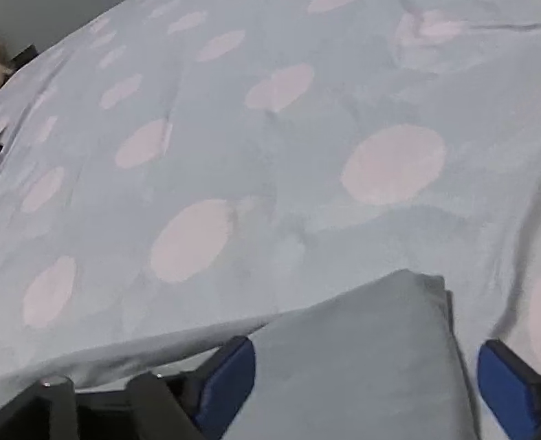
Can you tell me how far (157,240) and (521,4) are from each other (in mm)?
351

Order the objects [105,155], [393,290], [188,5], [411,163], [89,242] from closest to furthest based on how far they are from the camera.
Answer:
[393,290] < [411,163] < [89,242] < [105,155] < [188,5]

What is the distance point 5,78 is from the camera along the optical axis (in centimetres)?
192.2

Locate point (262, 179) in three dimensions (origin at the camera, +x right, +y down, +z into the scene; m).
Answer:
(-0.005, -0.027, 0.353)

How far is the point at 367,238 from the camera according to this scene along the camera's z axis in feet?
0.901

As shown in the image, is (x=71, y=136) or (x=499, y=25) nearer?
(x=499, y=25)

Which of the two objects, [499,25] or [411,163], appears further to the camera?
[499,25]

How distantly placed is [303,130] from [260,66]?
14.3 cm

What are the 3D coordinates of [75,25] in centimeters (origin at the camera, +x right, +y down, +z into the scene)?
(-82.1, -78.0, 190.8)

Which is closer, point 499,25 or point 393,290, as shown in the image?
point 393,290

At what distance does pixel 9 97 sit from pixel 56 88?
0.302 metres

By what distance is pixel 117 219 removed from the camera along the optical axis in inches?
16.02

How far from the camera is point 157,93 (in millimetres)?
554

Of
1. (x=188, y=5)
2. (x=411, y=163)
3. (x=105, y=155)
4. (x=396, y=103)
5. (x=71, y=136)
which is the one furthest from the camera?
(x=188, y=5)

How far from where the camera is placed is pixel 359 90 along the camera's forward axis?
0.380 meters

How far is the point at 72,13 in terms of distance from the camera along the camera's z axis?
187.6cm

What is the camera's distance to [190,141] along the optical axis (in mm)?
438

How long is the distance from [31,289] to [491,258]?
1.168 feet

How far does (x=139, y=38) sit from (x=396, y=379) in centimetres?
71.0

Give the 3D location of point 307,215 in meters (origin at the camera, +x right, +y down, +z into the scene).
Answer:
(0.022, -0.003, 0.309)

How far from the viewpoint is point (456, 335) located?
211 millimetres

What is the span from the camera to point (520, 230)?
0.230 metres

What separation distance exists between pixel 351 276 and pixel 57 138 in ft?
1.620
